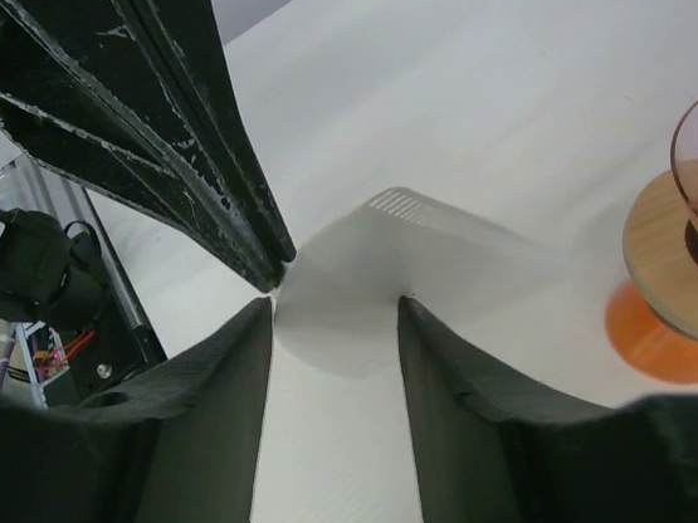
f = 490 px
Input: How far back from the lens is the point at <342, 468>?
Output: Approx. 0.399 meters
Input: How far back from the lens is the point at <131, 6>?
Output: Approx. 0.090 meters
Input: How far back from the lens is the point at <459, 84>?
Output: Approx. 0.554 meters
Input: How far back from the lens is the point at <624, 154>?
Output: Approx. 0.469 meters
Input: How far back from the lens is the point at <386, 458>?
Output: Approx. 0.395 meters
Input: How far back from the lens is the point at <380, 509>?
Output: Approx. 0.379 meters
